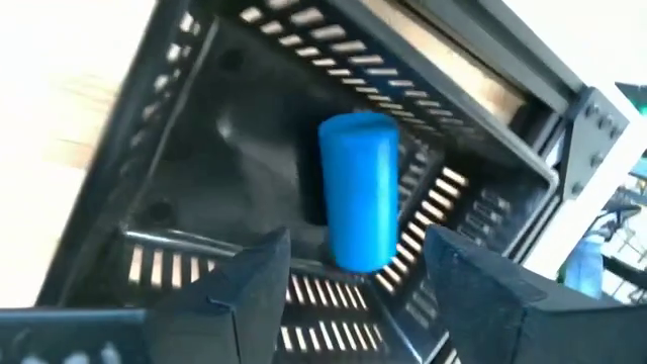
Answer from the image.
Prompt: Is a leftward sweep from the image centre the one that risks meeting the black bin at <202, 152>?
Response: yes

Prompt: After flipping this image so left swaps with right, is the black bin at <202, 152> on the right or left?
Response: right

